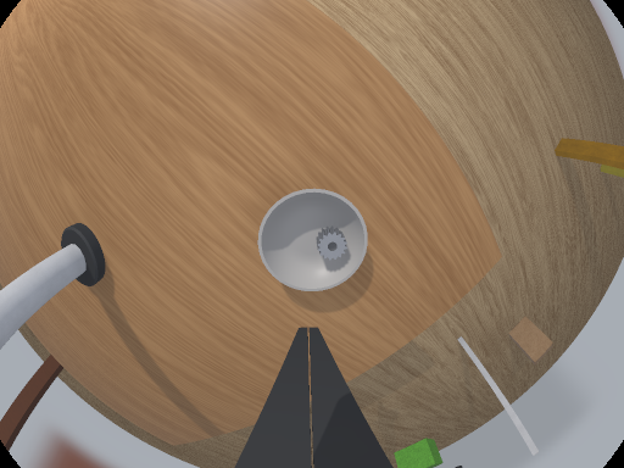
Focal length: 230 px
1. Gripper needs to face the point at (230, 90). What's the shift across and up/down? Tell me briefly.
About 2.7 inches left and 6.0 inches up.
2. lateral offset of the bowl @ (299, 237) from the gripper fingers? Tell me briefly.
Looks like 0.3 inches left.
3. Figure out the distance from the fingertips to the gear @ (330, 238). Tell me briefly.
3.8 inches in a straight line.
